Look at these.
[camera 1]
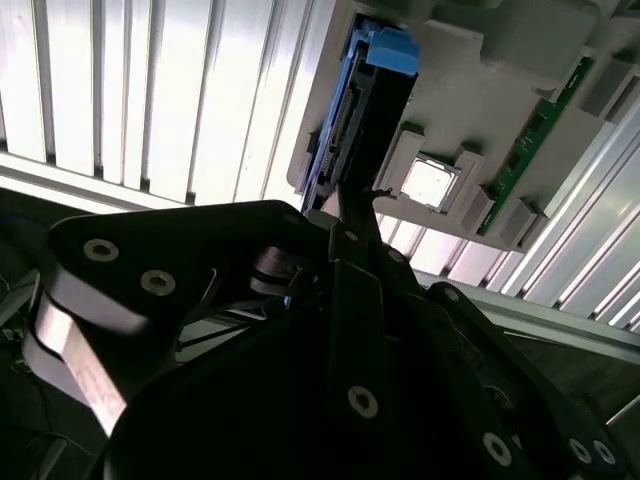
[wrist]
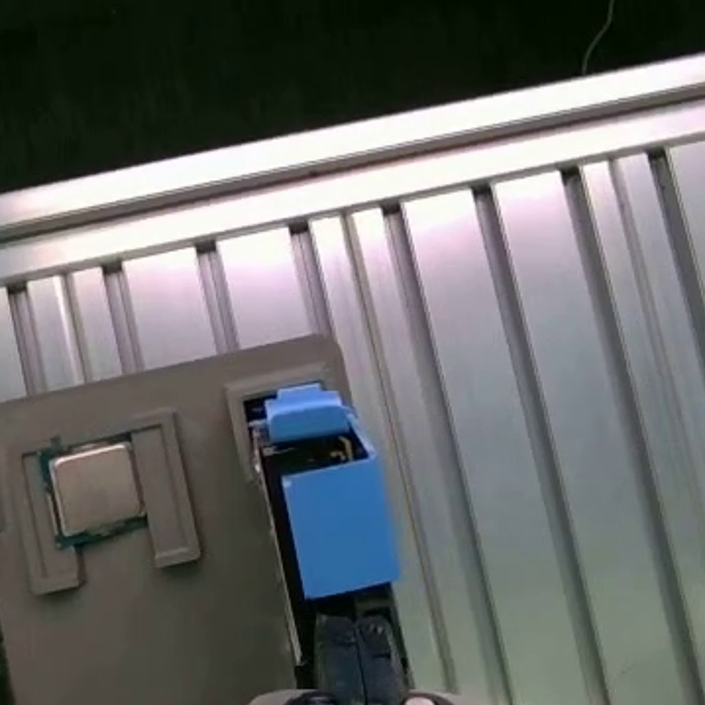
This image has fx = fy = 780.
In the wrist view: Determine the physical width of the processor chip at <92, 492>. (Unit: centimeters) 3.1 centimeters
